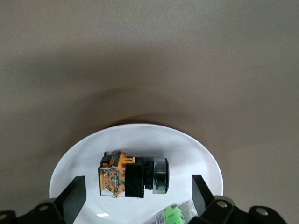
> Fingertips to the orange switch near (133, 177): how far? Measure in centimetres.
0.7 centimetres
